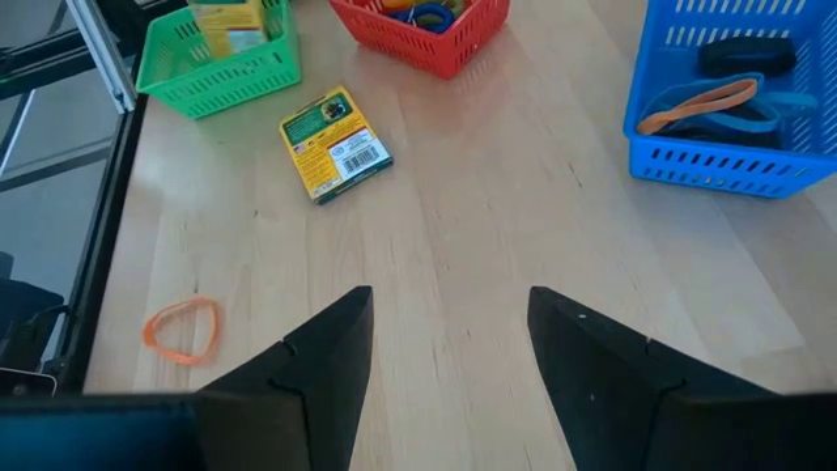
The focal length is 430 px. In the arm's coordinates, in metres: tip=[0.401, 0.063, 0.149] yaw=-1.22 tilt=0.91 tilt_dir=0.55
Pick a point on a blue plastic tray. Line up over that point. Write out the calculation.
Blue plastic tray: at (687, 24)
Going straight down, the gripper lands at: (506, 399)
Offset right in the picture ≈ 0.163 m
Offset up in the picture ≈ 0.253 m
Picture right, in the arm's axes = (cos(yaw), sin(yaw)) = (cos(-1.22), sin(-1.22)) = (0.344, -0.939)
Picture up, in the arm's axes = (-sin(yaw), cos(yaw)) = (0.939, 0.344)
Move = offset right × picture right + offset up × picture up = 0.163 × (0.344, -0.939) + 0.253 × (0.939, 0.344) = (0.294, -0.066) m
Goal = tip + move = (0.401, 0.063) + (0.294, -0.066) = (0.695, -0.003) m
Length of the move = √(0.294² + (-0.066)²) = 0.301 m
Lined up before moving (within 0.02 m)? 0.301 ≥ 0.02, so no
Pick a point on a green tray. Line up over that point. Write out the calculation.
Green tray: at (199, 84)
Going straight down, the gripper lands at: (506, 399)
Offset right in the picture ≈ -0.251 m
Offset up in the picture ≈ 0.280 m
Picture right, in the arm's axes = (cos(yaw), sin(yaw)) = (cos(-1.22), sin(-1.22)) = (0.344, -0.939)
Picture up, in the arm's axes = (-sin(yaw), cos(yaw)) = (0.939, 0.344)
Move = offset right × picture right + offset up × picture up = -0.251 × (0.344, -0.939) + 0.280 × (0.939, 0.344) = (0.177, 0.332) m
Goal = tip + move = (0.401, 0.063) + (0.177, 0.332) = (0.578, 0.395) m
Length of the move = √(0.177² + 0.332²) = 0.376 m
Lined up before moving (within 0.02 m)? 0.376 ≥ 0.02, so no
